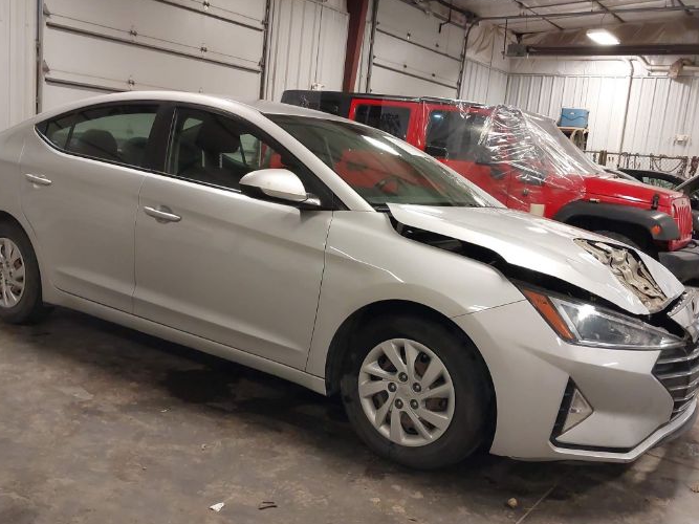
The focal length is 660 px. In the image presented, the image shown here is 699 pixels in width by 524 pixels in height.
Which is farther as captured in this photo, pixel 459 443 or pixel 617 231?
pixel 617 231

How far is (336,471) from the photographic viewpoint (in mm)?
2574

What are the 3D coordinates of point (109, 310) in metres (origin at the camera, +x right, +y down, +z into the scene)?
(-1.23, 0.25, 3.35)

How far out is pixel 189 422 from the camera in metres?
2.87

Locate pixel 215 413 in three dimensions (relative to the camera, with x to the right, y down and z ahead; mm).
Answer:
(-613, 692, 2989)

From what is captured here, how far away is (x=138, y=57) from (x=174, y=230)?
6285 millimetres

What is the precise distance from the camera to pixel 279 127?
9.92 feet

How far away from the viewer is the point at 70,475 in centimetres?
236

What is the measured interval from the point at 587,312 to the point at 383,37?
10.9m

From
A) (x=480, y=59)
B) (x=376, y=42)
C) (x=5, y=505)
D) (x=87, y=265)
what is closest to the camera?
(x=5, y=505)

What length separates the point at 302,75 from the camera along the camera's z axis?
36.0ft

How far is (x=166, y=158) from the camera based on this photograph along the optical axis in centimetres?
320

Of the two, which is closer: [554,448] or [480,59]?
[554,448]

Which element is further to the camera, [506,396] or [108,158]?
[108,158]

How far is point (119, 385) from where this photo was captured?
3.20 m

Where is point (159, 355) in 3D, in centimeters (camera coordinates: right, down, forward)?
(-106, 52, 365)

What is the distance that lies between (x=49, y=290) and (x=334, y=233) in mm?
1844

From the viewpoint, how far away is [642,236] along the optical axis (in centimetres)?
630

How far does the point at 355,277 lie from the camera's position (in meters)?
2.59

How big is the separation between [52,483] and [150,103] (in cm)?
194

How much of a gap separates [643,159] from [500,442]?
1446 cm

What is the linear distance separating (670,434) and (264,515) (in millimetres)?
1549

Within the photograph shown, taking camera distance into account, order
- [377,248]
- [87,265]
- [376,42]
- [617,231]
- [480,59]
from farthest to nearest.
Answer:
1. [480,59]
2. [376,42]
3. [617,231]
4. [87,265]
5. [377,248]
